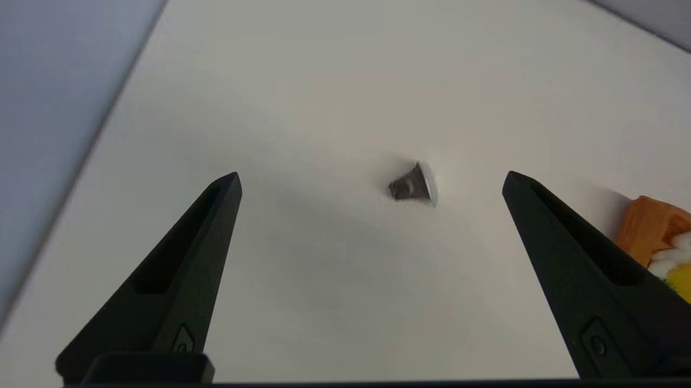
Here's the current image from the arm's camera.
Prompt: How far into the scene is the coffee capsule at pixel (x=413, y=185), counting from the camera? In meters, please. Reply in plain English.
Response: In camera coordinates, the coffee capsule at pixel (x=413, y=185) has a depth of 0.233 meters.

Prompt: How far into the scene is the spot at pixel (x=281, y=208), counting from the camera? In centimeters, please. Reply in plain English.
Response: Looking through the camera, the spot at pixel (x=281, y=208) is about 25.8 centimeters away.

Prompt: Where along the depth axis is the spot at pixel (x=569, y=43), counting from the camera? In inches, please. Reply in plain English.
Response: In camera coordinates, the spot at pixel (x=569, y=43) has a depth of 10.0 inches.

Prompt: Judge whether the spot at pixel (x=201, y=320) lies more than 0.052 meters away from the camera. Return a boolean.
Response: true

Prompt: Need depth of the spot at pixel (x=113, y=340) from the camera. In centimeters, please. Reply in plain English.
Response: In camera coordinates, the spot at pixel (x=113, y=340) has a depth of 6.2 centimeters.

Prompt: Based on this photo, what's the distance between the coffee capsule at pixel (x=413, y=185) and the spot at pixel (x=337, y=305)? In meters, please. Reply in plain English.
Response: The coffee capsule at pixel (x=413, y=185) and the spot at pixel (x=337, y=305) are 0.105 meters apart.

